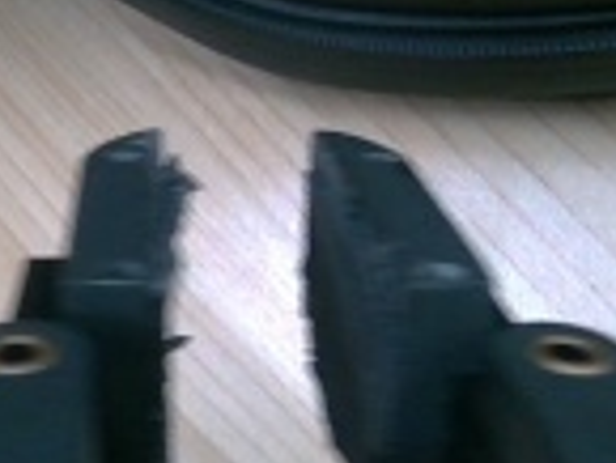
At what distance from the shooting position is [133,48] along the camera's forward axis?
0.183m

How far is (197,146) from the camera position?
0.173 meters

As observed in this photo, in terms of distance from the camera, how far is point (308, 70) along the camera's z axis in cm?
16.6

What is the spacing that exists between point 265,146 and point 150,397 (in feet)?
0.323

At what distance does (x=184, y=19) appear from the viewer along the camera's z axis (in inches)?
6.57

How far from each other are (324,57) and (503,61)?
0.096 ft

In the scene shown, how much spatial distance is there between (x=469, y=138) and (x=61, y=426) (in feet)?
0.393

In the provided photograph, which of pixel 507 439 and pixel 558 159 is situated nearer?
pixel 507 439

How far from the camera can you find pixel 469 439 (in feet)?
0.261

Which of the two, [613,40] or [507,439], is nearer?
[507,439]

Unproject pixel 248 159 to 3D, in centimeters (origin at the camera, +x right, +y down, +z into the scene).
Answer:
(-1.2, -1.4, 17.2)

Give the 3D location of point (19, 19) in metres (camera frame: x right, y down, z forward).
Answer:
(-0.062, -0.045, 0.188)

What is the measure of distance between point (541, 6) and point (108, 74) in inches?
3.25

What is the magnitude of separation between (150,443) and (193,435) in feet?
0.247

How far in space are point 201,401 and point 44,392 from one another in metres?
0.091

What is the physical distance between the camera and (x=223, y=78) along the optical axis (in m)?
0.179

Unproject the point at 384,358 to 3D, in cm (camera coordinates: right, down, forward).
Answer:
(0.6, 1.0, 7.8)

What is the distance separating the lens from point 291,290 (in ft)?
0.529

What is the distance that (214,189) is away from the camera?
0.557 ft

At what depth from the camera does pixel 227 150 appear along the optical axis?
172mm
